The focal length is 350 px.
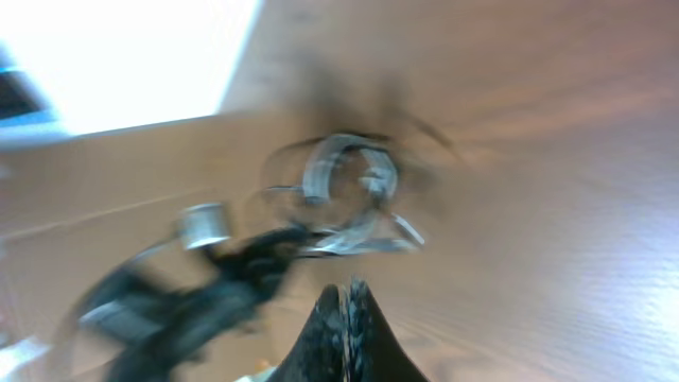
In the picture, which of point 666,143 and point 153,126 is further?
point 153,126

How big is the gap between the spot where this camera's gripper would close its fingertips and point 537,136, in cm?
19.5

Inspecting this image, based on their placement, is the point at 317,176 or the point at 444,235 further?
the point at 317,176

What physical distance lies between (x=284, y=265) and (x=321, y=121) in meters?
0.20

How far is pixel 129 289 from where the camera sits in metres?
0.33

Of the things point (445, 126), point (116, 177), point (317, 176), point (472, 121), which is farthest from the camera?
point (116, 177)

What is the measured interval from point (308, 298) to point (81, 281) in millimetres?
644

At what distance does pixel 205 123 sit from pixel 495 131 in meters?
0.99

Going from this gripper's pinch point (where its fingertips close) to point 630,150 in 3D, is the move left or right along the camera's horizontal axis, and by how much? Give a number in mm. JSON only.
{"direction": "right", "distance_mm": 158}

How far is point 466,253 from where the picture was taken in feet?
0.99

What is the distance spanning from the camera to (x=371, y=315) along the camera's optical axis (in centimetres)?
7.6

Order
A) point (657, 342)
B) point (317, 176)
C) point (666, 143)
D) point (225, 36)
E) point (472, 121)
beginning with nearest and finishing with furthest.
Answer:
1. point (666, 143)
2. point (657, 342)
3. point (472, 121)
4. point (317, 176)
5. point (225, 36)

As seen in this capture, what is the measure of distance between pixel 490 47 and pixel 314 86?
0.844 feet

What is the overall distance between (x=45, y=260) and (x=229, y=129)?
1.894ft

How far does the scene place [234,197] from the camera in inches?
39.66

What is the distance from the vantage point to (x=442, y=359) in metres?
0.37

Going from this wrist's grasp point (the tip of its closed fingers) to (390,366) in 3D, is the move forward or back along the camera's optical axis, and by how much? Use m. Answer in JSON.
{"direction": "back", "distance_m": 0.037}

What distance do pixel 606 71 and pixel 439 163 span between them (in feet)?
0.45

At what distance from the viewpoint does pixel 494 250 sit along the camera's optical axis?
274mm

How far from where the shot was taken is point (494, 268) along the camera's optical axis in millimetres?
279

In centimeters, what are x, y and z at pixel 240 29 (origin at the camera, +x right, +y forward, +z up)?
(-17.6, 62.7, 29.3)

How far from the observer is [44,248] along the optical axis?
0.87 metres

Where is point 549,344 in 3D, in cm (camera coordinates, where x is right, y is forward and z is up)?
(15.8, 25.4, -11.5)

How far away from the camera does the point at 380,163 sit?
0.37m

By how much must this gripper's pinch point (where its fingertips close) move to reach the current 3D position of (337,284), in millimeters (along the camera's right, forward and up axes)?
(3, 455, -117)

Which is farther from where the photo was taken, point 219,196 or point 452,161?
point 219,196

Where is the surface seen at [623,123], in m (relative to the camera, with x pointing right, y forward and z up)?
(0.153, 0.182, 0.035)
